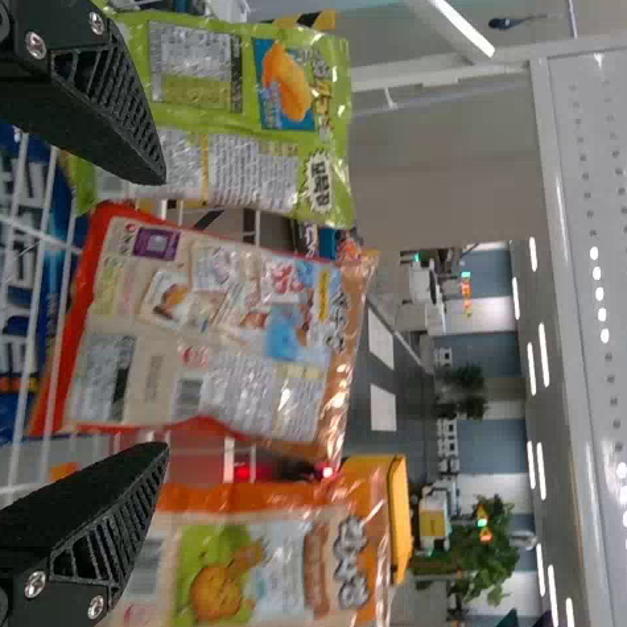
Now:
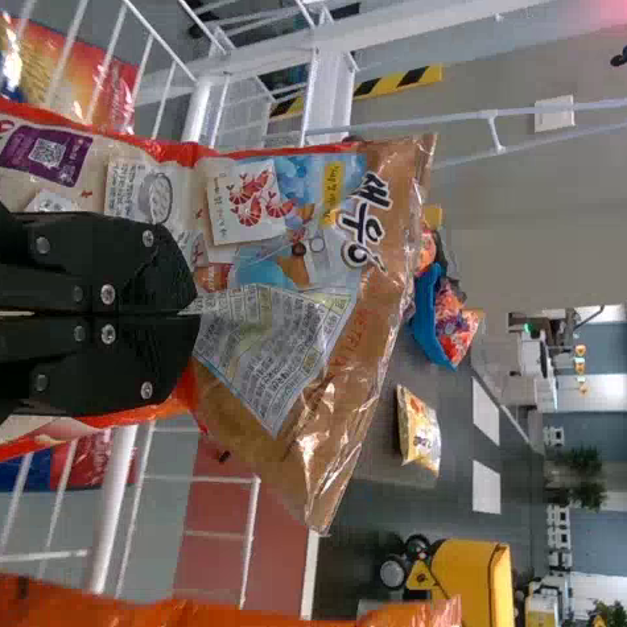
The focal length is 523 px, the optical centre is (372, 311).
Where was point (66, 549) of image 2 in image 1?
hidden
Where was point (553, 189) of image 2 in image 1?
[439, 144]
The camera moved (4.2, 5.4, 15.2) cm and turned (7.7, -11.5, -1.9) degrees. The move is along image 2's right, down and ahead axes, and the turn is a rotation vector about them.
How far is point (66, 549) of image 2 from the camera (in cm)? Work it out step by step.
In image 1: hidden, so can't triangulate
Depth by eye ≈ 28.4 cm
